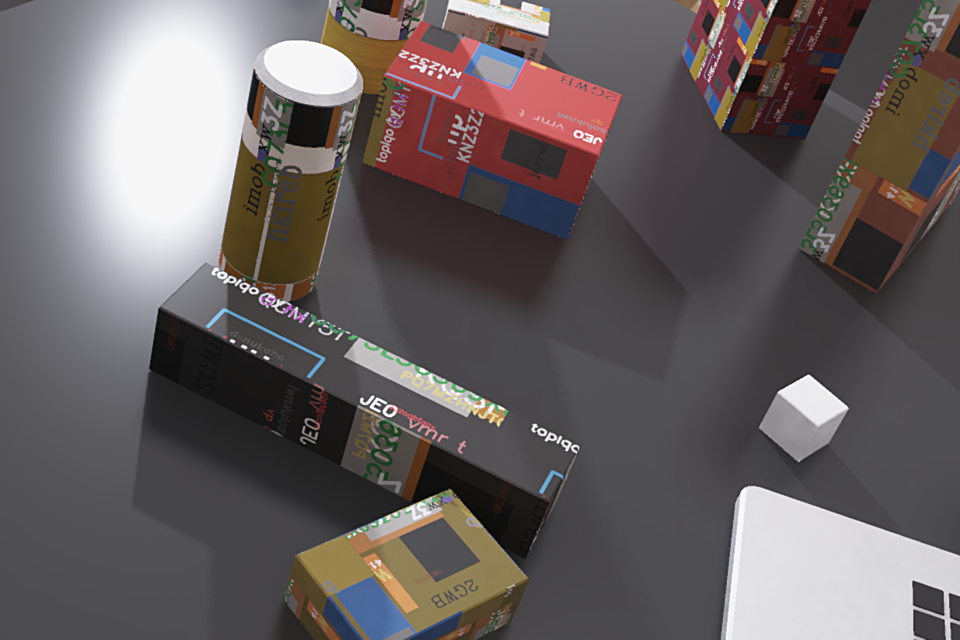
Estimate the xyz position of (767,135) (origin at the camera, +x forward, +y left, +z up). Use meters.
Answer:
(1.052, -0.202, 0.129)

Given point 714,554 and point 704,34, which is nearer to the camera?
point 714,554

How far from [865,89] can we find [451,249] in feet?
6.270

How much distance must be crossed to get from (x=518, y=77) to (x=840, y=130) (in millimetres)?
301

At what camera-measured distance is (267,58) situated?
717 mm

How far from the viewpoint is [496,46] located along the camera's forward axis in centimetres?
102.5

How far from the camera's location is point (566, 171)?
0.871 m

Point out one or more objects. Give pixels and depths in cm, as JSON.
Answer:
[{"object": "box", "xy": [501, 25], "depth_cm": 101.4}]

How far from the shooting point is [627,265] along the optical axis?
89.7 cm

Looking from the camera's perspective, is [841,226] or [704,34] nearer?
[841,226]

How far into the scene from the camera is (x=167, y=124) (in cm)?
88.5

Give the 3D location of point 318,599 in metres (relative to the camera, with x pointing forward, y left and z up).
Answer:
(0.625, 0.067, -0.116)

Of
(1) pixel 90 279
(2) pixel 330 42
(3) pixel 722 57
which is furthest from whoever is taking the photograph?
(3) pixel 722 57

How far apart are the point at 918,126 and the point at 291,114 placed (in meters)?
0.383

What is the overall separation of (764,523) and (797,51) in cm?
39.1

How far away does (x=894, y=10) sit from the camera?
113.60 inches

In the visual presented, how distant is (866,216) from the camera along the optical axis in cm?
91.9

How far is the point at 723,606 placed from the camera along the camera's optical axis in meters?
0.712
